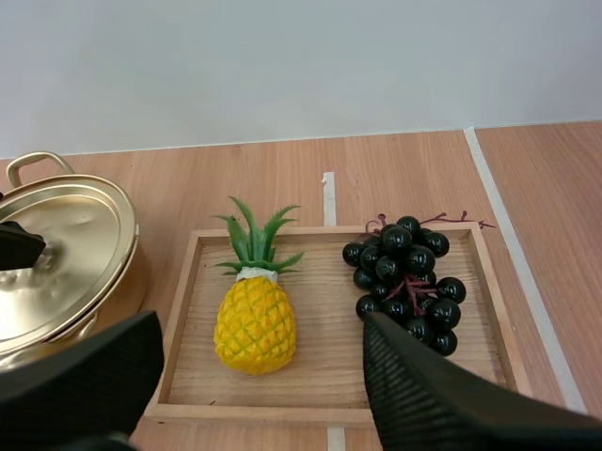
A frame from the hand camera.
Compared with the spot at x=87, y=287, is the spot at x=312, y=58 closer to the camera? Return JSON.
=> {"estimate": false}
I'd like to know which is nearer the camera: the spot at x=59, y=52 or the spot at x=573, y=286. Return JSON.
=> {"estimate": "spot at x=573, y=286"}
Between the spot at x=518, y=190 and the spot at x=573, y=286, how far is it (mm)? Roughly is fine. Return JSON.
=> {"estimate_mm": 109}
Does the spot at x=518, y=190 fall at a range of less than 200 mm from the camera? Return JSON.
=> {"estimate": false}
